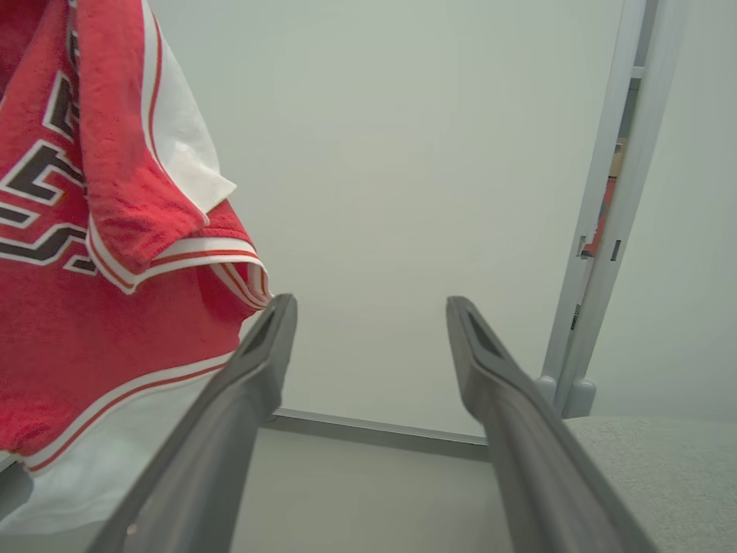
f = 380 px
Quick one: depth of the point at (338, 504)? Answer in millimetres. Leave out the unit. 684
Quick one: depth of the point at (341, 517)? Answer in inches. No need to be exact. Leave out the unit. 26
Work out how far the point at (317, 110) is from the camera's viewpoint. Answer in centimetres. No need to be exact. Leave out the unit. 61
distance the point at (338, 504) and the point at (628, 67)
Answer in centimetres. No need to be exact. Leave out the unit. 85
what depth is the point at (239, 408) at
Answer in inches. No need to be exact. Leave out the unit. 3
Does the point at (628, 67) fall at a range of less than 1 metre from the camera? Yes.
